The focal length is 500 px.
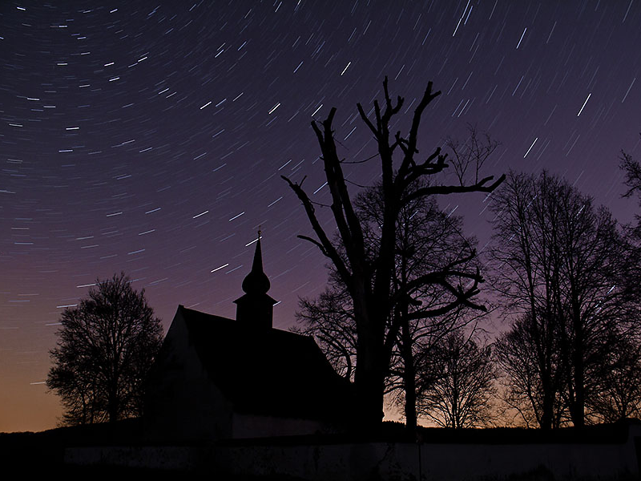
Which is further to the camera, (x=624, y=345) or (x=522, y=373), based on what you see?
(x=522, y=373)

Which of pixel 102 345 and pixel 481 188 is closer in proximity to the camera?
pixel 481 188

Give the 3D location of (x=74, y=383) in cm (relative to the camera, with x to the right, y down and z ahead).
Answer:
(-1450, 842, 2968)

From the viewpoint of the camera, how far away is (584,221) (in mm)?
19259

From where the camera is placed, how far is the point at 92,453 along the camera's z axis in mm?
18426

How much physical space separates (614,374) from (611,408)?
7.95 ft

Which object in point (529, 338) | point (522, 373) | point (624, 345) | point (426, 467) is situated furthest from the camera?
point (522, 373)

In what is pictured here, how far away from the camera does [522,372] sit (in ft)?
89.6

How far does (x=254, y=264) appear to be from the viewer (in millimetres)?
35900

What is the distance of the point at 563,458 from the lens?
476 inches

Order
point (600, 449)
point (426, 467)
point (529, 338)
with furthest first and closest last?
point (529, 338), point (600, 449), point (426, 467)

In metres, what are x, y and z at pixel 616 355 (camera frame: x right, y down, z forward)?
(11.11, 4.31, 18.67)

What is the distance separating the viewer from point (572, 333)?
1869 cm

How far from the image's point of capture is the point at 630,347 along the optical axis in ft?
58.7

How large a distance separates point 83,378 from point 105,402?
1.93 m

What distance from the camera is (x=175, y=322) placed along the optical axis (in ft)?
91.4

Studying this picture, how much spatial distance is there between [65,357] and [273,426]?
14556mm

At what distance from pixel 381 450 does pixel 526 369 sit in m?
19.0

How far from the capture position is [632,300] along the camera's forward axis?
55.3 feet

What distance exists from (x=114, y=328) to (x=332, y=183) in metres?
25.5

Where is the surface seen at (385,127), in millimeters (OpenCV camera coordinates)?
(1599, -2753, 12232)

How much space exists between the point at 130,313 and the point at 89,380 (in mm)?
4813

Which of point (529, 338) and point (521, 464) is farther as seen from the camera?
point (529, 338)
